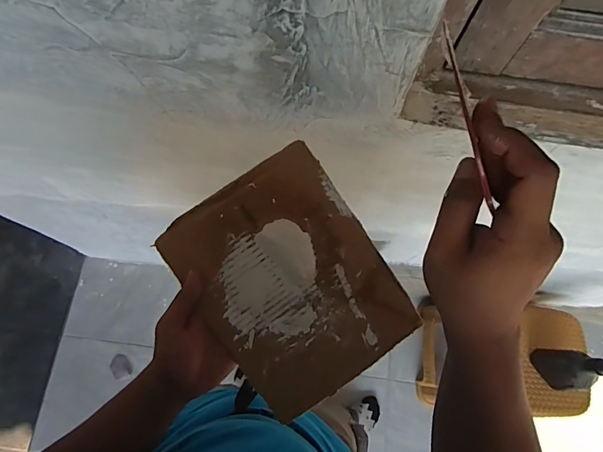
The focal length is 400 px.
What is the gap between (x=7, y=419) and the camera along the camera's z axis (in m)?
1.359

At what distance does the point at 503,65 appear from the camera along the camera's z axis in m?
0.360

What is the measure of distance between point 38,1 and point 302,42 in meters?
0.213

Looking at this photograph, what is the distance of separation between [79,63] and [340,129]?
27.1cm

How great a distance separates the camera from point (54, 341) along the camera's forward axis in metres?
1.454

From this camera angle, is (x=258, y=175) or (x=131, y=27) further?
(x=258, y=175)

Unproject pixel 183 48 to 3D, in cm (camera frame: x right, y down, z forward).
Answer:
(-10.4, -15.6, 34.9)

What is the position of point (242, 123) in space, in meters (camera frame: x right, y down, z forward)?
(-0.067, -0.116, 0.452)

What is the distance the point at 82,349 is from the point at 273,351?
50.38 inches

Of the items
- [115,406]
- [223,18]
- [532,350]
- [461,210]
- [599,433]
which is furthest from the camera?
[599,433]

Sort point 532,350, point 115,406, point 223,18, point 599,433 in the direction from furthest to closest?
1. point 599,433
2. point 532,350
3. point 115,406
4. point 223,18

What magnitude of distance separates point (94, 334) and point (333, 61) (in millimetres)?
1435

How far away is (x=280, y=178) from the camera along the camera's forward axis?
420mm

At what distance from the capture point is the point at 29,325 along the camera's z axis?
4.808 ft

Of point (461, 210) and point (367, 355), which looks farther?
point (367, 355)

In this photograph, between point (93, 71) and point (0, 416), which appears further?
point (0, 416)

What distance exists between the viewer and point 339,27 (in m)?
0.305

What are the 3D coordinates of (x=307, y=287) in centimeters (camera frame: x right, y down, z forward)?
(0.6, 6.5, 42.2)

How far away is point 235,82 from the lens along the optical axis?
38.3 cm

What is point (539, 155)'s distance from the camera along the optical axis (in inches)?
8.53

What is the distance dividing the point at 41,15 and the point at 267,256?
288 millimetres

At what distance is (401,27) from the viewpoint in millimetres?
297

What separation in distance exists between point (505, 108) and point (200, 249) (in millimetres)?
343
